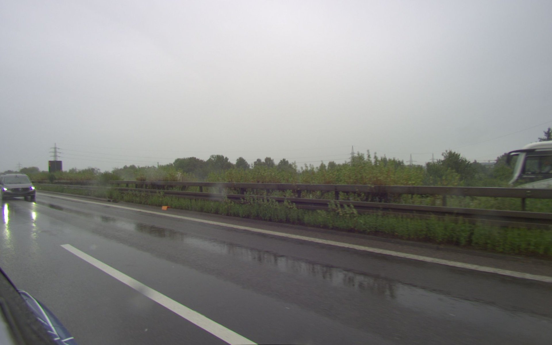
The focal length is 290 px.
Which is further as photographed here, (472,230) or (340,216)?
(340,216)

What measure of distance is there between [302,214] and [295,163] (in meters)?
1.71

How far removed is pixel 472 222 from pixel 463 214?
0.34 meters

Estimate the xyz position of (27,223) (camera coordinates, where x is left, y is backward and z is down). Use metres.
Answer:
(8.19, -9.62, 1.69)

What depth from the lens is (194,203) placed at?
11890mm

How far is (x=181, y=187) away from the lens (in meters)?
13.5

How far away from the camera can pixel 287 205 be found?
27.6 feet

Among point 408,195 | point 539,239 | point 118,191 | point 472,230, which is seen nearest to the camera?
point 539,239

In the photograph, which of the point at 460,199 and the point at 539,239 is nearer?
the point at 539,239

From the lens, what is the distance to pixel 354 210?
713cm

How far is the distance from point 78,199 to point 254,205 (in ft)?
52.1

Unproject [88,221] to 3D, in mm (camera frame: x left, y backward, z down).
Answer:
(14539, -22732, 3847)

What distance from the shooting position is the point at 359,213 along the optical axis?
695cm

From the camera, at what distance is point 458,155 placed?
130ft

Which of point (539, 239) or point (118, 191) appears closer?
point (539, 239)

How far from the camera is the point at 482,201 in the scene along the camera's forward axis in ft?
22.7

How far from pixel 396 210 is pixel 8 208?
2702cm

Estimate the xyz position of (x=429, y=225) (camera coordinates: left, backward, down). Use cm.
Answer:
(-333, -605, 110)

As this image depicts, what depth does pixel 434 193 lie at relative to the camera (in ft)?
20.8

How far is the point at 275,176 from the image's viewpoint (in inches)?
473

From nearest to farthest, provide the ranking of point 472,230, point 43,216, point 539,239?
point 539,239
point 472,230
point 43,216

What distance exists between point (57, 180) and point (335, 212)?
108ft

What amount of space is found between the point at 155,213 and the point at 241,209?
3.95m
